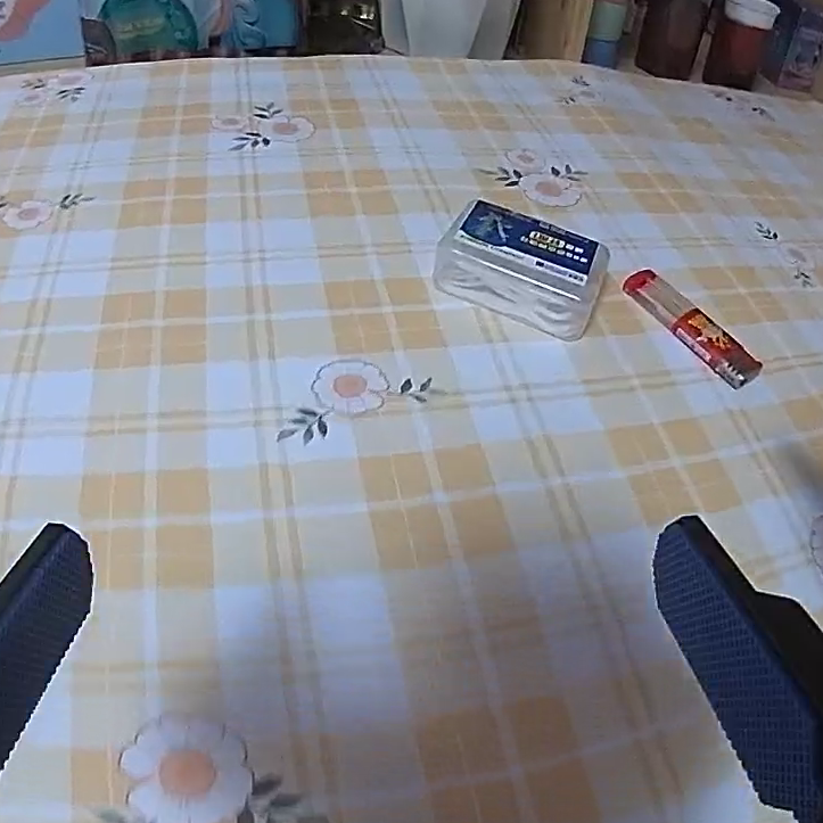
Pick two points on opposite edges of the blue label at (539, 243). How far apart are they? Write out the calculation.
True span: about 6.6 cm
Edges: (467, 217), (593, 263)
Span in pixels = sqrt((593 - 467)^2 + (263 - 217)^2) = 134 px
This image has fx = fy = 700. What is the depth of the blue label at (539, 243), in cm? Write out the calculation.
Distance from the camera = focal length * true span / span in pixels = 700 * 6.6 / 134 = 34.5 cm
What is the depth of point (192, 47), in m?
0.550
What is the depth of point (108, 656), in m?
0.194
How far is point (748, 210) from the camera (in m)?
0.439
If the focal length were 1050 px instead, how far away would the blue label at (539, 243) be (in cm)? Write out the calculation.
Distance from the camera = focal length * true span / span in pixels = 1050 * 6.6 / 134 = 51.7 cm
